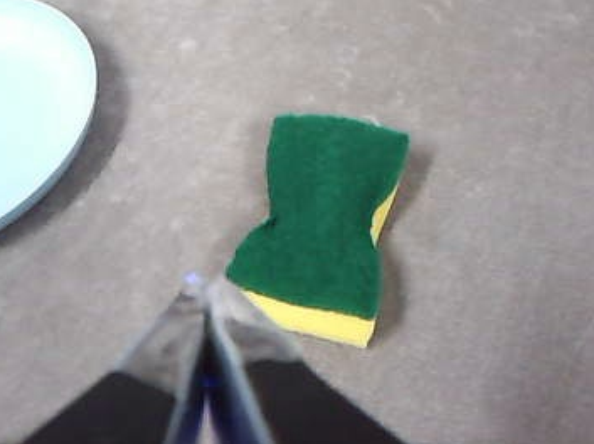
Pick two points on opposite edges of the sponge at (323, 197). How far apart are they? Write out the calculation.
Real span: about 10.3 cm
Edges: (294, 329), (341, 117)
Span in the image = sqrt((341 - 294)^2 + (329 - 117)^2) = 217 px
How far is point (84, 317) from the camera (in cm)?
36.2
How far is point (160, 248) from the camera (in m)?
0.38
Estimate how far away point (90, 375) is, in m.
0.34
